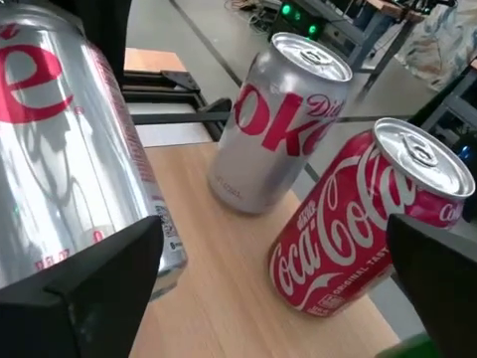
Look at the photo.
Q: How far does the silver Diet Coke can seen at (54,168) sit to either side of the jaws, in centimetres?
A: left 7.5 cm
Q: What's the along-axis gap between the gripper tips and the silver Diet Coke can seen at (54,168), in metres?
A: 0.007 m
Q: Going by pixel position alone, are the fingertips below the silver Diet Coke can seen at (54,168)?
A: yes
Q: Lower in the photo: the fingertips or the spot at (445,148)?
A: the fingertips
